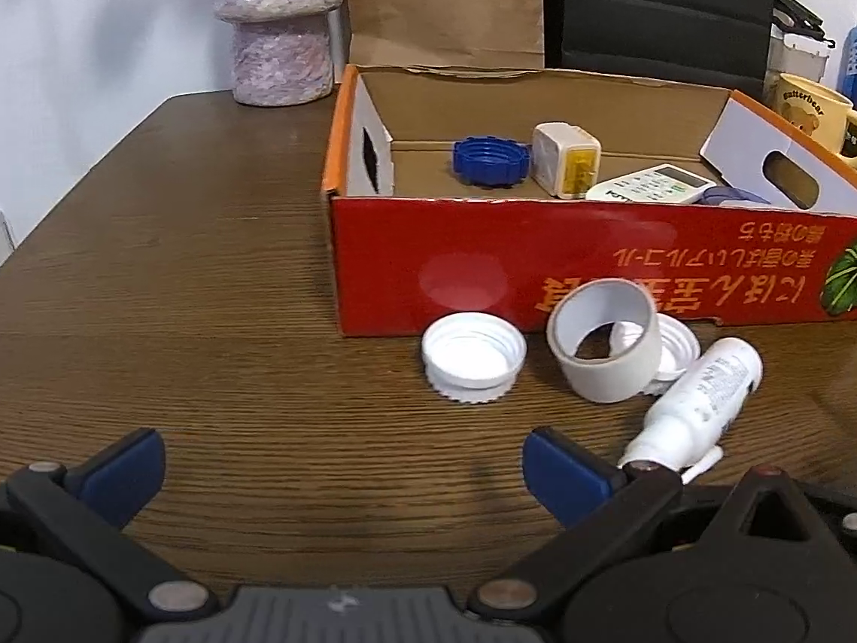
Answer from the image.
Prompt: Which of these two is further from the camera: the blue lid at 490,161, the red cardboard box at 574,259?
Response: The blue lid is the more distant one.

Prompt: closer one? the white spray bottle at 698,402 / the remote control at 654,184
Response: The white spray bottle is closer.

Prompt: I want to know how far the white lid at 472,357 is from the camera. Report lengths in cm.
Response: The white lid at 472,357 sits about 21.2 centimetres away.

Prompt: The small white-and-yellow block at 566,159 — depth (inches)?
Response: Depth: 13.0 inches.

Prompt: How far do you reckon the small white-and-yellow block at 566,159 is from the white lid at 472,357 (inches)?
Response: Estimated: 7.3 inches.

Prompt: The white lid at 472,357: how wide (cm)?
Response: I'd put it at 4.1 centimetres.

